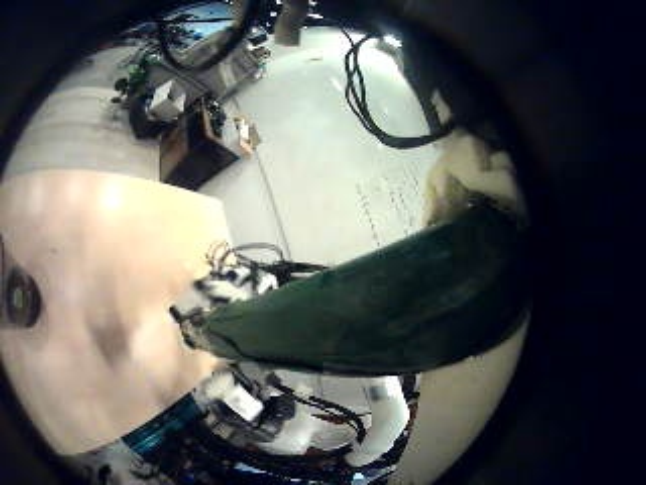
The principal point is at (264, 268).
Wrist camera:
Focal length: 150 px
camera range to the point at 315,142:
91 cm
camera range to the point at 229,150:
107 cm
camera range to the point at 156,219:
45 cm
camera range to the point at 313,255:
105 cm
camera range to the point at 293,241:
110 cm
